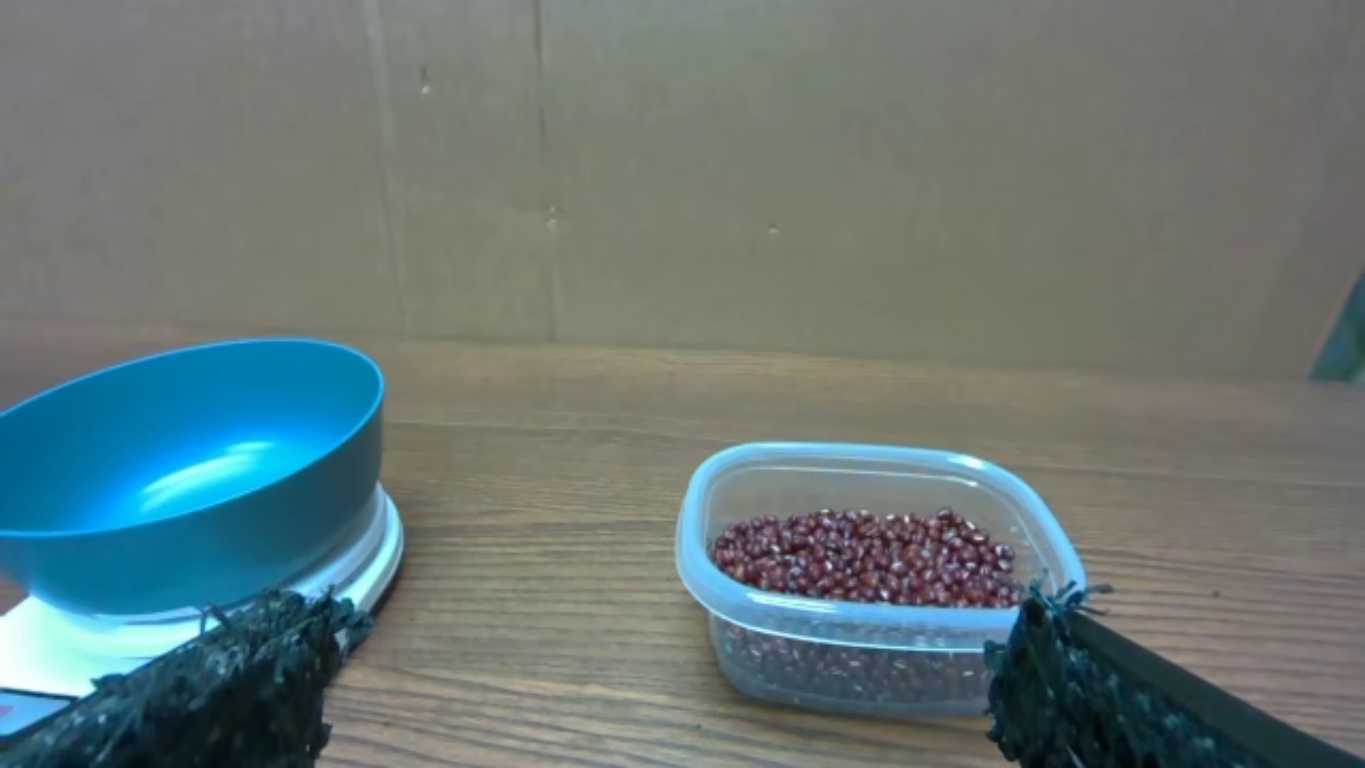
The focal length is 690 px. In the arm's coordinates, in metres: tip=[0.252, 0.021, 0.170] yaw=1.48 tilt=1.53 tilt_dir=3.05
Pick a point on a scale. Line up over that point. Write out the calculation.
Scale: pixel (65, 649)
Spot straight below the gripper: below the picture
Gap right in the picture ≈ -0.260 m
Gap up in the picture ≈ 0.139 m
Picture right, in the arm's axes = (cos(yaw), sin(yaw)) = (cos(1.48), sin(1.48)) = (0.091, 0.996)
Picture up, in the arm's axes = (-sin(yaw), cos(yaw)) = (-0.996, 0.091)
Move = gap right × picture right + gap up × picture up = -0.260 × (0.091, 0.996) + 0.139 × (-0.996, 0.091) = (-0.162, -0.246) m
Goal = tip + move = (0.252, 0.021) + (-0.162, -0.246) = (0.090, -0.225) m
Length of the move = √((-0.162)² + (-0.246)²) = 0.295 m
Lined up before the move (within 0.02 m)? 0.295 ≥ 0.02, so no
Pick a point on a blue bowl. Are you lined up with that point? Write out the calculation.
Blue bowl: pixel (193, 459)
Spot straight below the gripper: below the picture
Gap right in the picture ≈ -0.263 m
Gap up in the picture ≈ 0.243 m
Picture right, in the arm's axes = (cos(yaw), sin(yaw)) = (cos(1.48), sin(1.48)) = (0.091, 0.996)
Picture up, in the arm's axes = (-sin(yaw), cos(yaw)) = (-0.996, 0.091)
Move = gap right × picture right + gap up × picture up = -0.263 × (0.091, 0.996) + 0.243 × (-0.996, 0.091) = (-0.266, -0.240) m
Goal = tip + move = (0.252, 0.021) + (-0.266, -0.240) = (-0.014, -0.219) m
Length of the move = √((-0.266)² + (-0.240)²) = 0.358 m
Lined up (within 0.02 m)? 0.358 ≥ 0.02, so no
